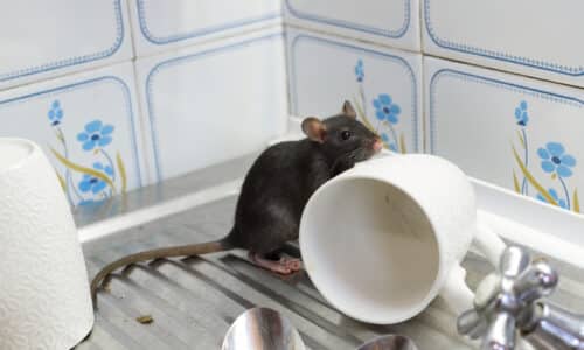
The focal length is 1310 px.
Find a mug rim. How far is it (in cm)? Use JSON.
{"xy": [438, 243], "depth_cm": 67.2}
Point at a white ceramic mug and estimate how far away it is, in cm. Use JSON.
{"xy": [394, 238], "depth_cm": 73.6}
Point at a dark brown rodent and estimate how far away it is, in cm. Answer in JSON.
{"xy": [278, 193], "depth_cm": 78.1}
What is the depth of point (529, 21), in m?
0.743
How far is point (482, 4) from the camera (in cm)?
76.5
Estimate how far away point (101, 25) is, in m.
0.824
